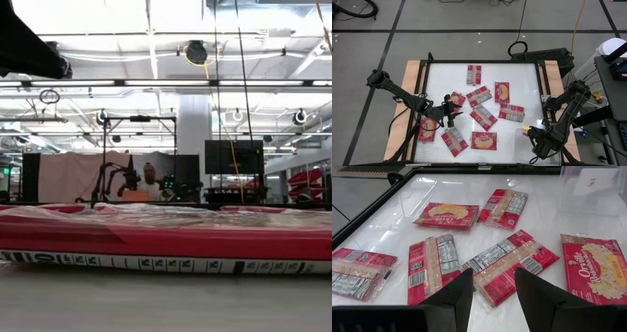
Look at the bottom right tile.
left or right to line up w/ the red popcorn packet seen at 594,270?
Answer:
right
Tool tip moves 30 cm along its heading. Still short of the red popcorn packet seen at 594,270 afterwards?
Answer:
no
